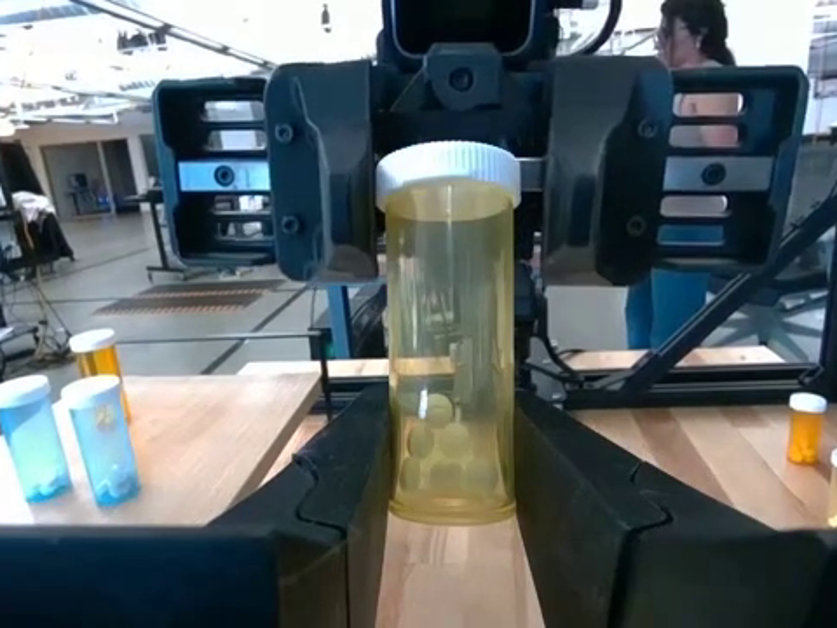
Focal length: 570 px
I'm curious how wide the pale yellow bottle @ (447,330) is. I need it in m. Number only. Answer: 0.024
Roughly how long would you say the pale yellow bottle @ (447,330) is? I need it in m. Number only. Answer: 0.072
